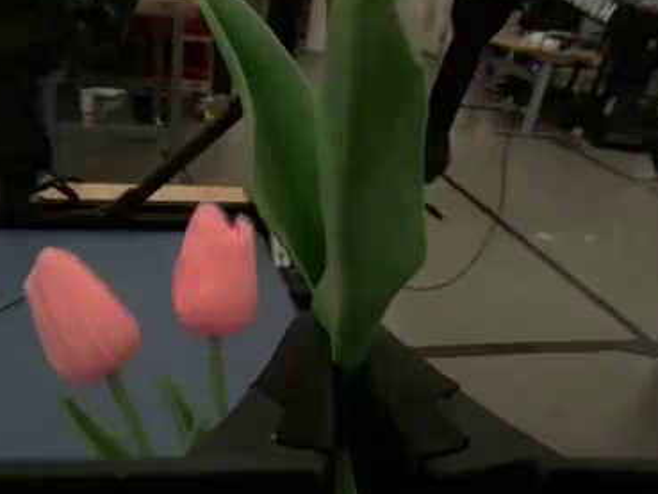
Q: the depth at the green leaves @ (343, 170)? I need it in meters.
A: The green leaves @ (343, 170) lies at roughly 0.083 m from the camera.
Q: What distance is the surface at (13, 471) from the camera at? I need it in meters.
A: Along the camera's viewing axis, the surface at (13, 471) is 0.034 m out.
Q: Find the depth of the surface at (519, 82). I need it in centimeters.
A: The distance from the camera to the surface at (519, 82) is 559.8 cm.
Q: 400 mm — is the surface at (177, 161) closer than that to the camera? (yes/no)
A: no
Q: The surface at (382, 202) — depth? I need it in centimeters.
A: In camera coordinates, the surface at (382, 202) has a depth of 8.5 cm.
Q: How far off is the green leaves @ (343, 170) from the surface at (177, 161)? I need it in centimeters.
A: Taking depth into account, the surface at (177, 161) and the green leaves @ (343, 170) are 79.1 cm apart.
